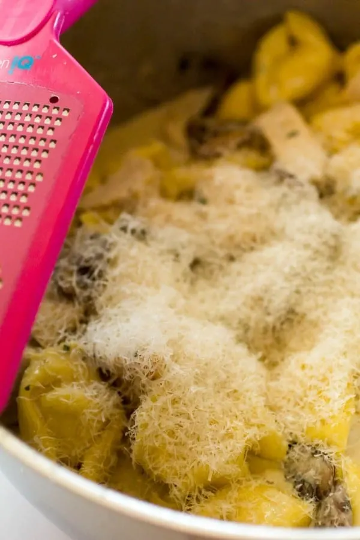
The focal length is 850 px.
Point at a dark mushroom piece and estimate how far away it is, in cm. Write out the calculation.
Location: (83, 269)
Edge pixels: (73, 300), (94, 233)
Span in pixels = sqrt((94 - 73)**2 + (300 - 233)**2) = 70 px
Physical span ~ 2.6 cm
Depth = focal length * physical span / span in pixels = 850 * 2.6 / 70 = 31.6 cm
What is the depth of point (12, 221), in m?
0.24
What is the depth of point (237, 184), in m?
0.34
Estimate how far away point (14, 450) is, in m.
0.23
